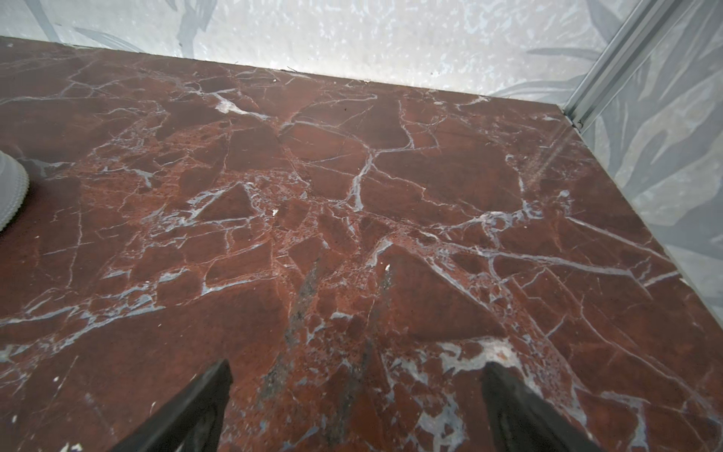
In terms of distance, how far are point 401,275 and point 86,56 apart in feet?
1.60

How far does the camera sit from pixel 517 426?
0.07 m

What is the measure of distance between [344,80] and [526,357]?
355 mm

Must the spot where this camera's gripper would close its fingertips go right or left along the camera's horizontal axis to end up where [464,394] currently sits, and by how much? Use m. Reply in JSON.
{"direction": "right", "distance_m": 0.067}

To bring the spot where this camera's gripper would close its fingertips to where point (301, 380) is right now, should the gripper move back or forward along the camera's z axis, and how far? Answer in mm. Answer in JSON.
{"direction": "forward", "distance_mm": 53}

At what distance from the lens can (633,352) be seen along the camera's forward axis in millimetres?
171

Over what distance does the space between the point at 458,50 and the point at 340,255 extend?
350mm

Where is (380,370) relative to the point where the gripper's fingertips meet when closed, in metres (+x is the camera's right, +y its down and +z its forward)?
(0.018, 0.030, 0.059)

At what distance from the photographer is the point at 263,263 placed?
0.19 metres

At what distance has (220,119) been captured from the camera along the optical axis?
283mm

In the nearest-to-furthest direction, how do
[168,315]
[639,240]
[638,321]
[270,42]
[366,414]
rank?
[366,414] < [168,315] < [638,321] < [639,240] < [270,42]

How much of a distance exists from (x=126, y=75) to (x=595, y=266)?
1.776 ft

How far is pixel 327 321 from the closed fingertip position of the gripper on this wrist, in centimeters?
7.5

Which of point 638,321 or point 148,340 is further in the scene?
point 638,321

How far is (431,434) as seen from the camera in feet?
0.45

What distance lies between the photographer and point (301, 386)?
14.5 cm

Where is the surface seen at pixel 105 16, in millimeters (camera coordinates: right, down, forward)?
(-354, -285, 365)

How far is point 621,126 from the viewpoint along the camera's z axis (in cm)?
34.5

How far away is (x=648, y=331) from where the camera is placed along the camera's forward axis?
18.1 cm

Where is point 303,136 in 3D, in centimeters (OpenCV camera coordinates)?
(-5.4, -9.3, 27.8)

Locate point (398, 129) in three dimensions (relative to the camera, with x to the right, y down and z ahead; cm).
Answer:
(5.4, -10.9, 30.0)

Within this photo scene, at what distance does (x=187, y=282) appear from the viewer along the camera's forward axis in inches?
6.87

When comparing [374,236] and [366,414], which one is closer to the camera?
[366,414]

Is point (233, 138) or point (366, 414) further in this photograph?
point (233, 138)

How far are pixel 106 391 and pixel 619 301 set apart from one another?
341 mm

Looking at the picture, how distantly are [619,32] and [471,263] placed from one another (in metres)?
0.39

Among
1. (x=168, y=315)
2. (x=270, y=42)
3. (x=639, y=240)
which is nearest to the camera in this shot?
(x=168, y=315)
